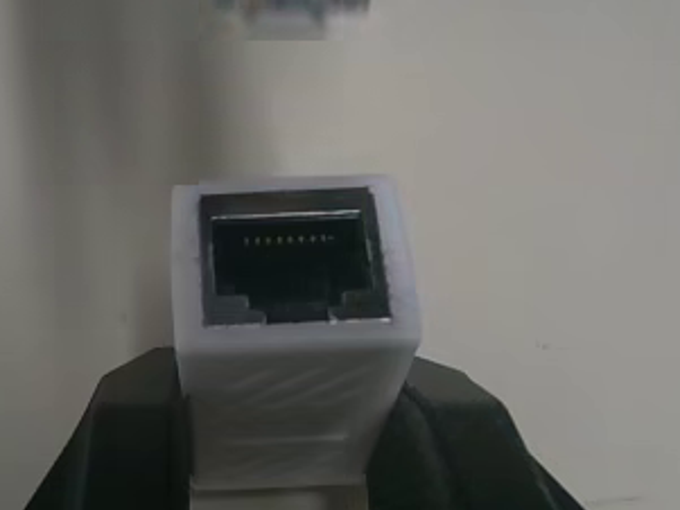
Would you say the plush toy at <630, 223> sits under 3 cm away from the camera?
The camera can't see the plush toy from here.
How far does the surface at <229, 468> lie from the point of view of this shot?
around 9.4 cm
Find the distance between the surface at <321, 368> and the small white coupler at <290, 319>.
around 0.6 cm
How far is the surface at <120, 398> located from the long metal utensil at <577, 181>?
I can't tell, because I don't see any long metal utensil.
What is the distance between the camera and the surface at <382, 278>?
around 7.9 cm
